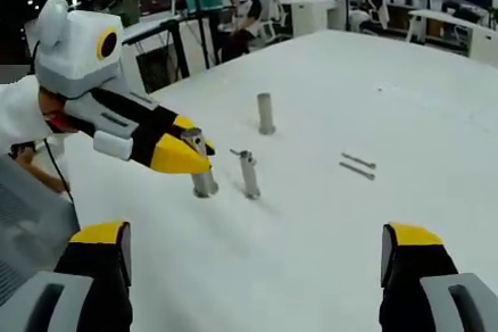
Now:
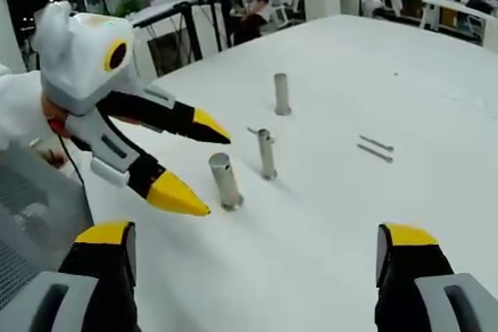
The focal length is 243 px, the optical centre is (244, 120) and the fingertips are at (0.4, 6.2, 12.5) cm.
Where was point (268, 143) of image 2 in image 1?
[250, 165]
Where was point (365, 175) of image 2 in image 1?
[347, 192]
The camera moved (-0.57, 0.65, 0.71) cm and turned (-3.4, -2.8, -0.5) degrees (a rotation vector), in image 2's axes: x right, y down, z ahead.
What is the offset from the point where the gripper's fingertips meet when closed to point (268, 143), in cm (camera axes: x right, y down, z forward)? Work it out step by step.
Same point in image 1: (250, 165)
Lens distortion: small
Corrected for the turn = (250, 165) rotated by (3.4, 2.8, 0.5) degrees = (261, 150)
Disparity in x = 261 - 268 = -7 px, too small to triangulate
Estimated depth ~ 24.2 cm
Right of the camera = (x - centre x) * depth / focal length = (268 - 244) * 24.2 / 243 = 2.4 cm
Down from the camera = (y - centre y) * depth / focal length = (143 - 120) * 24.2 / 243 = 2.3 cm
Offset = (right, down, depth) - fingertips = (2.4, 2.3, 24.2) - (0.4, 6.2, 12.5) = (2.0, -3.9, 11.7) cm
Between the fingers? no
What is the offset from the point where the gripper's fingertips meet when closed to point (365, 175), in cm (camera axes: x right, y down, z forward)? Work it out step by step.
Same point in image 1: (347, 192)
Lens distortion: too large to triangulate
Estimated depth ~ 24.7 cm
Right of the camera ~ 13.8 cm
Down from the camera ~ 6.2 cm
Offset = (right, down, depth) - fingertips = (13.8, 6.2, 24.7) - (0.4, 6.2, 12.5) = (13.4, 0.0, 12.2) cm
Between the fingers? no
